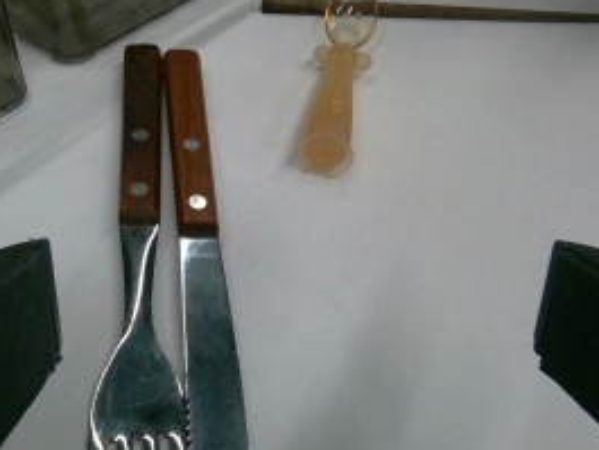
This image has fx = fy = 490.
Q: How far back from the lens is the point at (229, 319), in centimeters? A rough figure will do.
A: About 14 cm.
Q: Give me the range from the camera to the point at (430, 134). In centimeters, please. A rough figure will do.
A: About 22 cm.
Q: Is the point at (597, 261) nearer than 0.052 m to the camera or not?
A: No.
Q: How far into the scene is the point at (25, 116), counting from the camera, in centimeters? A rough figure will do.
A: About 18 cm.
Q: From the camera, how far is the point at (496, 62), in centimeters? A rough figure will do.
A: About 27 cm.
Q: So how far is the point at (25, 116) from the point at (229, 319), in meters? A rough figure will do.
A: About 0.12 m.
